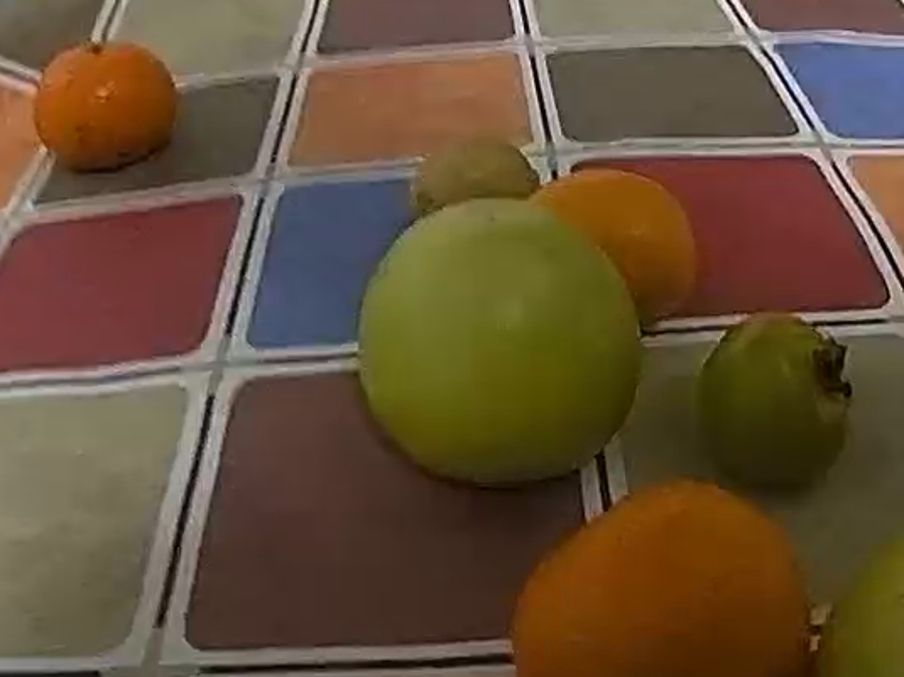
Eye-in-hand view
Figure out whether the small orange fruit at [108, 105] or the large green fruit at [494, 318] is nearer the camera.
The large green fruit.
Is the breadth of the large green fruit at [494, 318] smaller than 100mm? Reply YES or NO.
YES.
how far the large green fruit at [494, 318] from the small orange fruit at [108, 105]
About 168mm.
